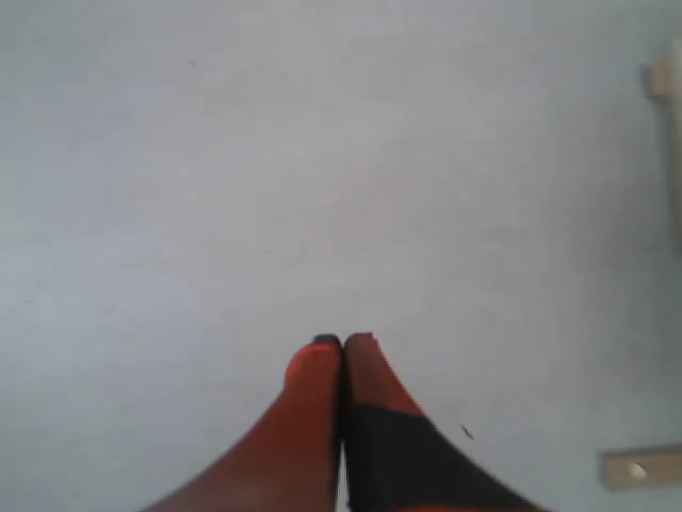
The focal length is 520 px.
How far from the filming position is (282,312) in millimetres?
277

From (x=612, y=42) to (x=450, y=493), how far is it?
0.271 metres

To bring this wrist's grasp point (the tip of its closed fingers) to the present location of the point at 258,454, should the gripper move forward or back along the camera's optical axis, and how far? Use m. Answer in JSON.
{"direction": "back", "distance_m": 0.049}

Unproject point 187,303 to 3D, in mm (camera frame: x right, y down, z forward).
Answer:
(-80, 38, 278)

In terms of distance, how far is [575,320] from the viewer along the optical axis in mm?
276

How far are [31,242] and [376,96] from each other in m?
0.196

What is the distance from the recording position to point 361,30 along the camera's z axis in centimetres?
27.0

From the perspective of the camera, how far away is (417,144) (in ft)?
0.892

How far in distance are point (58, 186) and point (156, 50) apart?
0.285 feet

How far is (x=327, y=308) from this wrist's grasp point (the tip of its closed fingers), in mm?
158

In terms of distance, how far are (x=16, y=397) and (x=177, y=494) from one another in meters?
0.273

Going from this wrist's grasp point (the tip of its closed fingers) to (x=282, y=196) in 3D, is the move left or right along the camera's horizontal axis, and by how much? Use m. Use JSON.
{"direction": "left", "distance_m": 0.031}

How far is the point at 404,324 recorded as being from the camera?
27.7 cm

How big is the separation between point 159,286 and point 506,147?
19.5 centimetres

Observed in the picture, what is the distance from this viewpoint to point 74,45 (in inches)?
10.78

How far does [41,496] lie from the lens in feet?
0.928

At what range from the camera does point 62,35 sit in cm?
27.4

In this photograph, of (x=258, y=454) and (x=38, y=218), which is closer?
(x=258, y=454)

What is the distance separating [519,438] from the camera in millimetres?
281

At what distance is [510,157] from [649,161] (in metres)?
0.070

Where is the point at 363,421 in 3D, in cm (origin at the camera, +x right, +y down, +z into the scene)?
(0.4, 2.9, 8.1)

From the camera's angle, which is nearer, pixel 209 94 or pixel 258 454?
pixel 258 454

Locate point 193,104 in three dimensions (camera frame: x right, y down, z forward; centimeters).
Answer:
(-7.6, -6.7, 27.3)

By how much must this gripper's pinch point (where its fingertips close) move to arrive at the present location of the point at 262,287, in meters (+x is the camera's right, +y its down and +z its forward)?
(-0.042, -0.003, 0.157)
